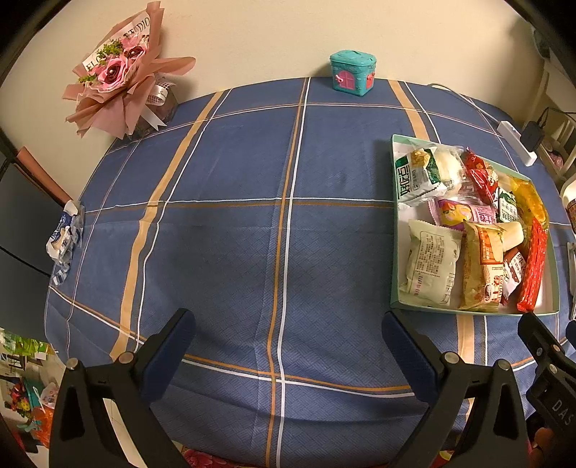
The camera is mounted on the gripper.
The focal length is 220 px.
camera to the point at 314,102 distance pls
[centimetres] Somewhere near 36.1 centimetres.
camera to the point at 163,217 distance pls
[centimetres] Somewhere near 30.4 centimetres.
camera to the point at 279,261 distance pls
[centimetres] Somewhere near 24.2 centimetres.
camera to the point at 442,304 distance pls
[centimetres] Somewhere near 17.5 centimetres.
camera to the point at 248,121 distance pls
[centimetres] Somewhere near 36.5 centimetres.
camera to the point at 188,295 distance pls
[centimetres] Somewhere near 24.4 centimetres.
